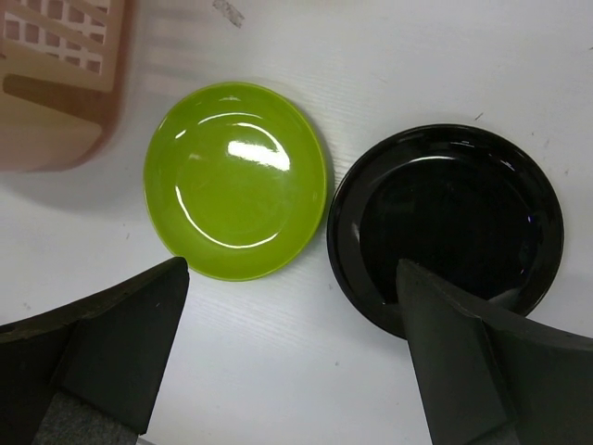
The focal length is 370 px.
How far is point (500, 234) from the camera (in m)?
0.242
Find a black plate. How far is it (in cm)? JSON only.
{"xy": [447, 198], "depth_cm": 24.9}
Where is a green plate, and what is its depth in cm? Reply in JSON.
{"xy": [235, 175], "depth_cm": 28.4}
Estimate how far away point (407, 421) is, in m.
0.275
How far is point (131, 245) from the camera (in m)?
0.320
